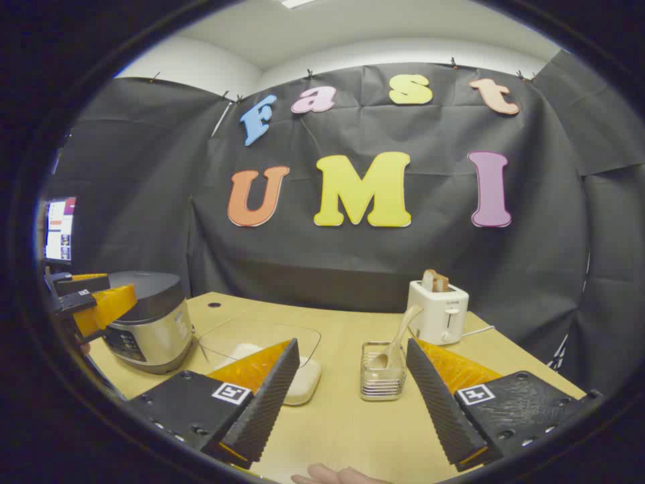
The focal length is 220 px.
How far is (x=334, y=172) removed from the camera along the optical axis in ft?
2.660

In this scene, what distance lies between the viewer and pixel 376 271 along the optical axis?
72.5 centimetres

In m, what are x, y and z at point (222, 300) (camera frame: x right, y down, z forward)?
(-0.434, 0.269, 0.848)

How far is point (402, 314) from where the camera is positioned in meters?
0.716

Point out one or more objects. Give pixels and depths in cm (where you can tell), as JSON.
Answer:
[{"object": "rice cooker", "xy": [149, 322]}, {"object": "rice container", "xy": [305, 382], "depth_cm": 30.8}, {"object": "chopstick holder", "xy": [383, 376], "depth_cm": 27.3}, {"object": "white toaster", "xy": [440, 312], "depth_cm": 44.2}]

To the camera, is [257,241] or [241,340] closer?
[241,340]

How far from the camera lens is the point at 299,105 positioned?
3.102 ft

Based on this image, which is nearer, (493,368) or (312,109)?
(493,368)

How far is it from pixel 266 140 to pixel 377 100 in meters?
0.575

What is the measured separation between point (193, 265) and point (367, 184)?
1.015 m

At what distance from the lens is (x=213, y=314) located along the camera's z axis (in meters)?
0.677

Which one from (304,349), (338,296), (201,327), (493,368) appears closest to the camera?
(493,368)

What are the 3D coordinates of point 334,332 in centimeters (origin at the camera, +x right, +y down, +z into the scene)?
(2.9, 29.1, 58.6)

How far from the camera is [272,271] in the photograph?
88.1 centimetres

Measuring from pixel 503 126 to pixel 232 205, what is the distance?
1226 mm

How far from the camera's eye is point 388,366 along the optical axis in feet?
0.909

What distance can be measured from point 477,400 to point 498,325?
2.615ft

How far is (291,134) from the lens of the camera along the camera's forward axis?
943 millimetres
